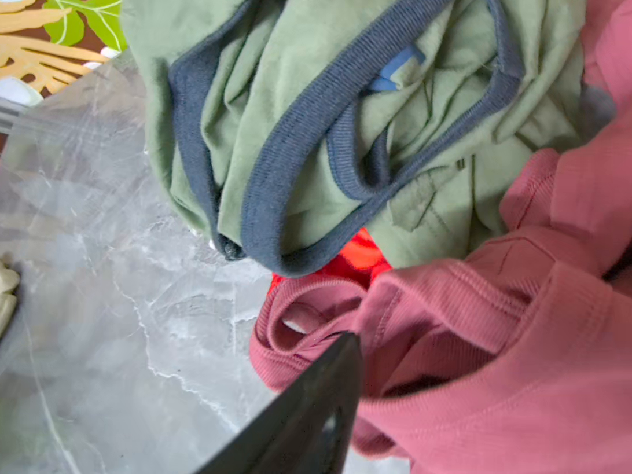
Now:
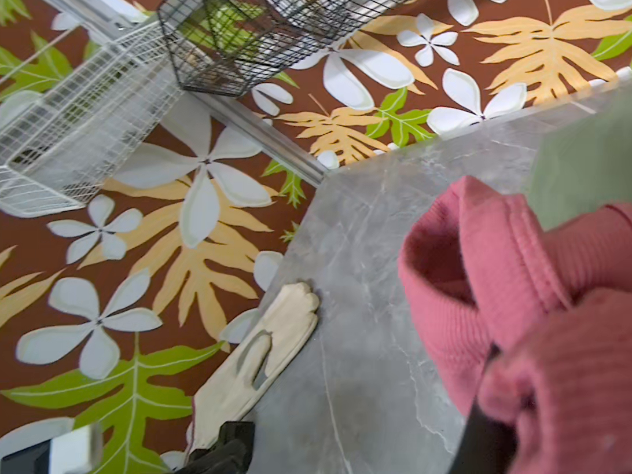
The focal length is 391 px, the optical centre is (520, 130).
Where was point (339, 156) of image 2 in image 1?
[33, 84]
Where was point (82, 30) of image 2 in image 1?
out of view
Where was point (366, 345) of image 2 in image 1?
[83, 307]
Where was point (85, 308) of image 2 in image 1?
out of view
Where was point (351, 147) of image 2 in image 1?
[42, 67]
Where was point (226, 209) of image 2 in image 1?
out of view
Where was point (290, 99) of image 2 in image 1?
out of view
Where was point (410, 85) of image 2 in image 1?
out of view
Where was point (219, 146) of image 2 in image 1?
out of view
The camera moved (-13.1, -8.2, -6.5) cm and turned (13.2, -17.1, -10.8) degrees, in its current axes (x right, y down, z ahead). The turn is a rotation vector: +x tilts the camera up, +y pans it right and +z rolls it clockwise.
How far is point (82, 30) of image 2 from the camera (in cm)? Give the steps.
In image 1: out of view, so can't triangulate
Estimated depth ≈ 63.5 cm
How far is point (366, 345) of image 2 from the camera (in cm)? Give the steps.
In image 1: (83, 307)
Lens distortion: small, but non-square pixels can throw off triangulation
Estimated depth ≈ 52.4 cm
